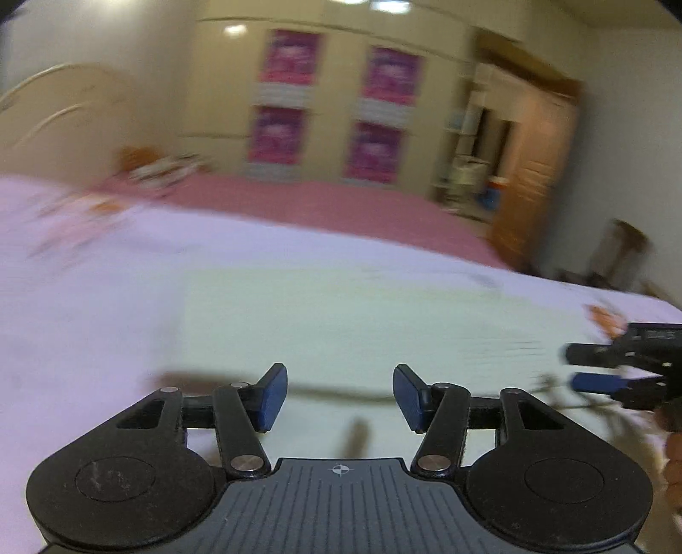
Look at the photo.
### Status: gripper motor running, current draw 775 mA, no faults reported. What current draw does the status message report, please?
775 mA

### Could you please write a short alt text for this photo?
A black gripper faces a pale cloth laid on a light lilac surface in a room with an open wooden door.

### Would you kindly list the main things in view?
In view are a black gripper, part of another gripper with a hand at the right, a pale cloth on a lilac covering, a pink-covered surface, pink and purple posters, an open wooden door and a chair.

### does the camera sit more than 150 millimeters from the pale yellow cloth seen at [362, 324]
Reply YES or NO.
YES

### What's the range from the camera to the point seen at [85, 298] in millimetres? Digits only.
186

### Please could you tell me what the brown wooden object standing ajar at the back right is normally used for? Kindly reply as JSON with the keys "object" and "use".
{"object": "door", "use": "closing off or opening the way into a room or storage space"}

